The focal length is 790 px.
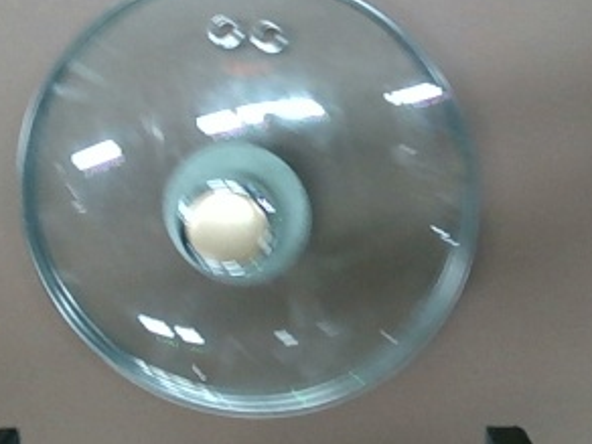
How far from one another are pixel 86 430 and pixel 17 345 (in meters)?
0.063

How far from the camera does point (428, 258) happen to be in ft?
1.373

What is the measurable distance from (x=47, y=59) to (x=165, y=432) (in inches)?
8.55

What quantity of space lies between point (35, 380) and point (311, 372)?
6.13 inches

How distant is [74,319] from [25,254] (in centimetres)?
4.4

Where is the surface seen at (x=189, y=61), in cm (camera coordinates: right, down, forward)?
(-5.4, -8.2, 39.7)

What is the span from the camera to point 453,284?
0.422 meters

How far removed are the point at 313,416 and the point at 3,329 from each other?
18.0 centimetres

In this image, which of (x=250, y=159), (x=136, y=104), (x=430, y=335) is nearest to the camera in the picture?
(x=250, y=159)

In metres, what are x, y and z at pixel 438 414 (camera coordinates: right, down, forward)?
(0.079, 0.106, 0.445)

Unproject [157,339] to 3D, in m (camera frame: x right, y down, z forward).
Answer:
(-0.076, 0.064, 0.440)

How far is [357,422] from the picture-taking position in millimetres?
449

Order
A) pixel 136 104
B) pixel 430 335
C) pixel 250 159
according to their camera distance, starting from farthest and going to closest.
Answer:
pixel 430 335 > pixel 136 104 > pixel 250 159

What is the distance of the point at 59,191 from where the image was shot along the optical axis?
419mm

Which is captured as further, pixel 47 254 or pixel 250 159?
pixel 47 254

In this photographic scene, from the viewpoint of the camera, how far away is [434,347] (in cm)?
43.4

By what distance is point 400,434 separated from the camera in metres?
0.449

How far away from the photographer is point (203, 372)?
443 millimetres

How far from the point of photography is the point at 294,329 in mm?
434

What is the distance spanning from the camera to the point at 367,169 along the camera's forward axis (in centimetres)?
40.7

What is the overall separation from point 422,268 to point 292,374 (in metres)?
0.093

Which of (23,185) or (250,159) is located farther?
(23,185)

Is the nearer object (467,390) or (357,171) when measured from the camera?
(357,171)
